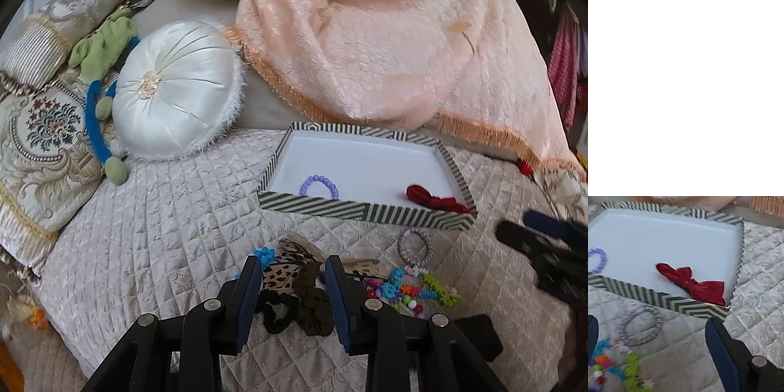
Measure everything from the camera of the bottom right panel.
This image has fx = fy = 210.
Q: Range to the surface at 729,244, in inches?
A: 15.1 in
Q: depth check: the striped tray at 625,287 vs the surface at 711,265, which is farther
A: the surface at 711,265
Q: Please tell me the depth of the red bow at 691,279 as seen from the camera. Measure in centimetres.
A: 29.9 cm
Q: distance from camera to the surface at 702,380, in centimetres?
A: 22.3 cm
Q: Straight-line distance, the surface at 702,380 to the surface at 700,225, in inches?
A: 12.3 in
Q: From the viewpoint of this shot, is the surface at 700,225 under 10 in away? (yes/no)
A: no
